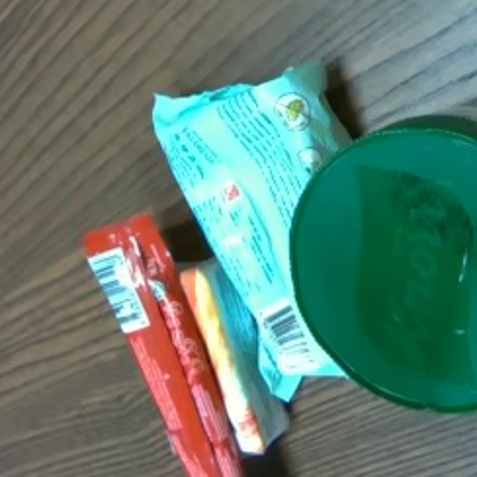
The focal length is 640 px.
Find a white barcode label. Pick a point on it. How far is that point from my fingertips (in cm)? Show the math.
Where the fingertips would meet: at (266, 387), depth: about 9.5 cm
White barcode label: at (110, 266), depth: about 24.8 cm
Ahead = object depth - fingertip depth = 24.8 - 9.5 = 15.3 cm
Right of the fingertips: about -6.1 cm
Down from the fingertips: about 0.9 cm
Total distance = sqrt(ahead^2 + right^2 + down^2) = sqrt(15.3^2 + (-6.1)^2 + 0.9^2) = 16.5 cm
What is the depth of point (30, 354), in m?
0.34
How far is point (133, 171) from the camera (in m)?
0.29
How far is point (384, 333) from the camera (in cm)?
14.6
